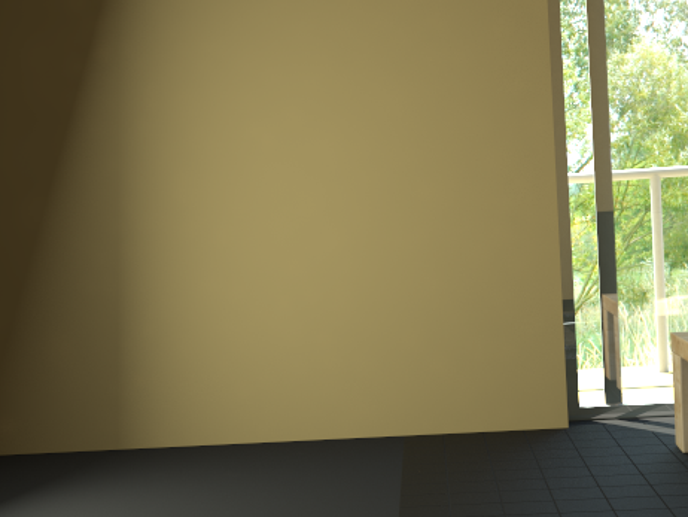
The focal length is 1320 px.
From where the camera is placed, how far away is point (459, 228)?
5.12m

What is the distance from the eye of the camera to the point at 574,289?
17.3ft

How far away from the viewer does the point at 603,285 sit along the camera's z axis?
527 cm

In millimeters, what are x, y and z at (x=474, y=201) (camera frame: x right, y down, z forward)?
(500, -216, 5112)

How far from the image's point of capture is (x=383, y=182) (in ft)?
16.8

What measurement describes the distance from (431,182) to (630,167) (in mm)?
802

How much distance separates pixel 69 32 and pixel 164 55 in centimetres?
39

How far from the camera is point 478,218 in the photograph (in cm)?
511

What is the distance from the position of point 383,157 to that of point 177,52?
2.94ft

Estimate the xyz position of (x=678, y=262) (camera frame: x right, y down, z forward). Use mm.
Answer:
(1316, 19, 5248)

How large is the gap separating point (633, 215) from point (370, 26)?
127cm

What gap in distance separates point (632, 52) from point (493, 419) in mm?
1528

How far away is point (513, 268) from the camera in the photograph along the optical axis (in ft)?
16.8

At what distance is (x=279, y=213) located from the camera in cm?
516

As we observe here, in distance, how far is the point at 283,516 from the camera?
3959 mm

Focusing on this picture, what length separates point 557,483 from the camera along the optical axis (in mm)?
4183

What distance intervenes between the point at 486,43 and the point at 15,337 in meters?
2.18

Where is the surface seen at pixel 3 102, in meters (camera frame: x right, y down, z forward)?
(-1.34, -0.62, 5.20)
